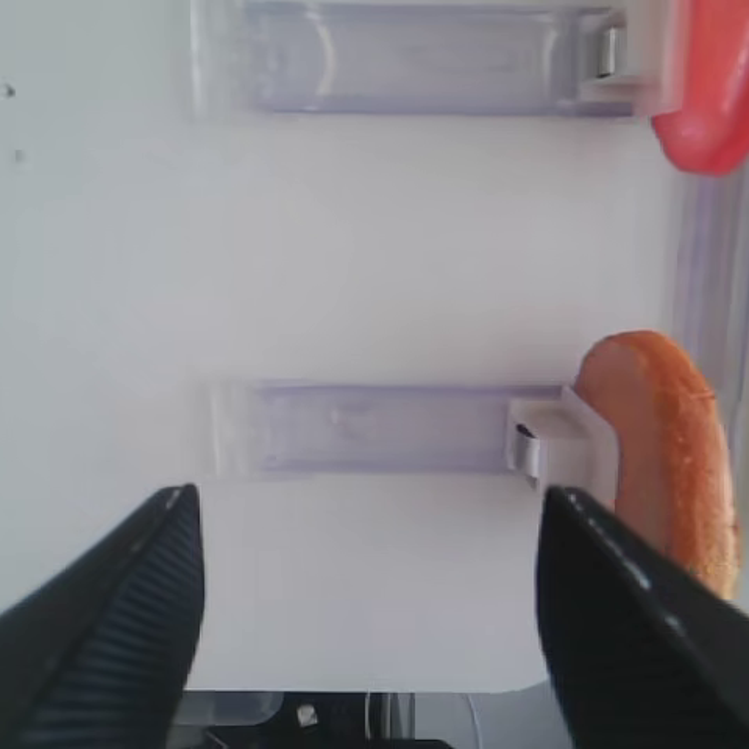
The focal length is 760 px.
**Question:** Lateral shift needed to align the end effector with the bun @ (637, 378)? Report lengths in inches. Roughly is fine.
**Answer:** Right 3 in.

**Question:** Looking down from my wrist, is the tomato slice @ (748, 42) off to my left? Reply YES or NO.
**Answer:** NO.

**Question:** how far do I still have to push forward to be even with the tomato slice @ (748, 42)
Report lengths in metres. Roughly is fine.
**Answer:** 0.11 m.

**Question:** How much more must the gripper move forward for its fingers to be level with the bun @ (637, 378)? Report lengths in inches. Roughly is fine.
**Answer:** 3 in.

